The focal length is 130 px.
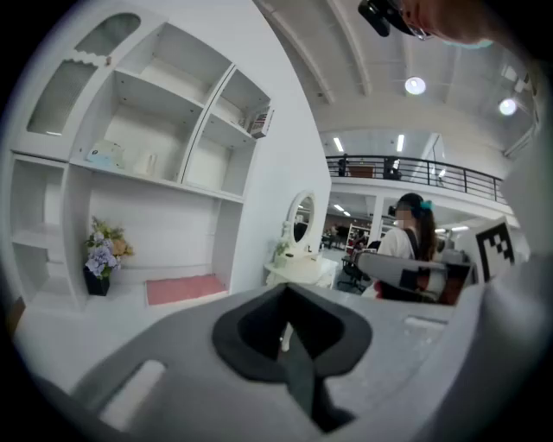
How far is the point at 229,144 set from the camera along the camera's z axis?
656 millimetres

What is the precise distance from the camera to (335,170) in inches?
150.57

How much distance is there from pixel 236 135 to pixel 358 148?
17.338ft

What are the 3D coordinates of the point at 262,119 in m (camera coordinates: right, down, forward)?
(-0.092, -0.486, 0.545)

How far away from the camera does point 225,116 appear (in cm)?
64.5

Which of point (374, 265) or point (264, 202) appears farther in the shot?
point (264, 202)

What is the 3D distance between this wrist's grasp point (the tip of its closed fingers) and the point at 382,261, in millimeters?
95

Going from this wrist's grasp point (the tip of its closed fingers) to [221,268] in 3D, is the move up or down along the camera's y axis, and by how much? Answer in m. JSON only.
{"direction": "down", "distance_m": 0.253}

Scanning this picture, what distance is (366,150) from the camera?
4.120 meters

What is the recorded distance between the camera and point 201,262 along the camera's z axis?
74.0 cm

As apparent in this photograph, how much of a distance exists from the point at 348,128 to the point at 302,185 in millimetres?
3610

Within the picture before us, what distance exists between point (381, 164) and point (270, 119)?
4200 millimetres

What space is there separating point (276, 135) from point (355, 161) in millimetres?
3639

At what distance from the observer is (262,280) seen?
1181mm

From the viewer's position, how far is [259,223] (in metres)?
1.051

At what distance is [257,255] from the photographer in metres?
1.094

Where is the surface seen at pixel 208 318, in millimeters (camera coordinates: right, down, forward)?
(-37, 51, 52)

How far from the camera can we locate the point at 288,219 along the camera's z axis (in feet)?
4.344

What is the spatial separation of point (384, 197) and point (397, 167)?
107.8 centimetres

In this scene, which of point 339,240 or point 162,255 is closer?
point 162,255

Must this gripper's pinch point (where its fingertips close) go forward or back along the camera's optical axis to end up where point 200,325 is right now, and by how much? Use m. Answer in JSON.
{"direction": "back", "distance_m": 0.064}

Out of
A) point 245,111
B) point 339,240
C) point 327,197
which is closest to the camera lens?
point 245,111

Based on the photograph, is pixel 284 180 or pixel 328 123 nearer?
pixel 284 180

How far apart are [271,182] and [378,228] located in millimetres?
3299

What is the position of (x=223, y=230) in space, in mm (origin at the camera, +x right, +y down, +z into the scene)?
(-335, 67, 720)

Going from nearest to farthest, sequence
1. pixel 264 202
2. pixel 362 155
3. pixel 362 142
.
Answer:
1. pixel 264 202
2. pixel 362 155
3. pixel 362 142

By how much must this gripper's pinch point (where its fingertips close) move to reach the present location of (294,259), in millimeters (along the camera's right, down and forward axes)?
(128, 369, 1197)
